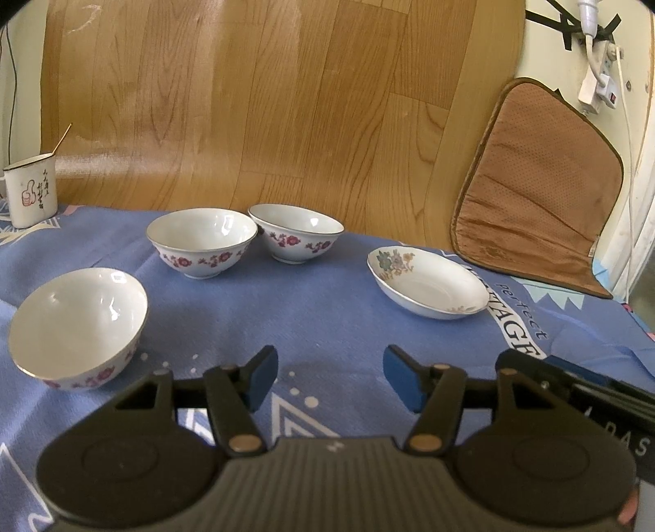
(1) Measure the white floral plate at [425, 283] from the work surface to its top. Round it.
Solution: 2 cm.
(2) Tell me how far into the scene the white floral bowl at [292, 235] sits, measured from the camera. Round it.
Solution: 25 cm.
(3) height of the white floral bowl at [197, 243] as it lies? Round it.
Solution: 4 cm.
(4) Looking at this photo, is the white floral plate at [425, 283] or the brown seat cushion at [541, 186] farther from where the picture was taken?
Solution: The brown seat cushion.
